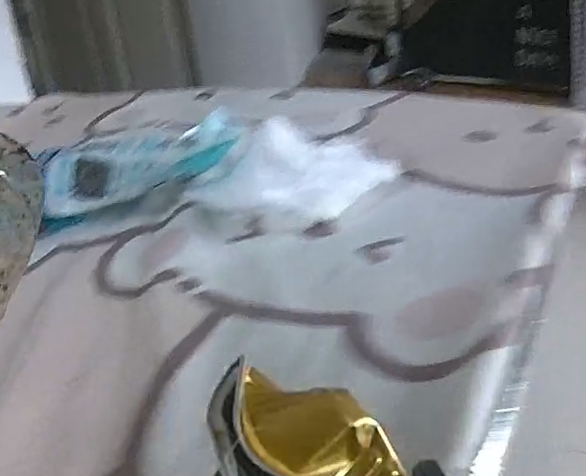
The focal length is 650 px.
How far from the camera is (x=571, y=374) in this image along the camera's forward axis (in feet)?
4.046

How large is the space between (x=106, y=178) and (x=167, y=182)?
0.187 ft

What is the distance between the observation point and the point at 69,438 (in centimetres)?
29.1

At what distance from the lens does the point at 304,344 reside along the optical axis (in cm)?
32.7

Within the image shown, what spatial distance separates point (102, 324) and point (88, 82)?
261.7cm

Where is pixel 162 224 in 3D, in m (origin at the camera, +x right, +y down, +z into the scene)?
(-0.095, -0.011, 0.466)

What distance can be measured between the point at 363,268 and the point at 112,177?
0.728 ft

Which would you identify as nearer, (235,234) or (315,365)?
(315,365)

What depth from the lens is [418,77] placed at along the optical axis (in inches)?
84.29

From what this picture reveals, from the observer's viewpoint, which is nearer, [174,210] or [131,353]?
[131,353]

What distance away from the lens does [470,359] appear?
289mm

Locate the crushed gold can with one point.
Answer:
(322, 470)

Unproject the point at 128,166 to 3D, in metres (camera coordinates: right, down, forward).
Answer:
(-0.127, -0.056, 0.487)

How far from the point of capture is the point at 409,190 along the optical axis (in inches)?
17.86

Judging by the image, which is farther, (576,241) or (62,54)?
(62,54)

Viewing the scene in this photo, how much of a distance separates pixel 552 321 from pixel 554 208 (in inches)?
43.09

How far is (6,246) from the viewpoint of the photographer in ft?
0.842

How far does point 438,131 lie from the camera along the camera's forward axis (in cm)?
54.2
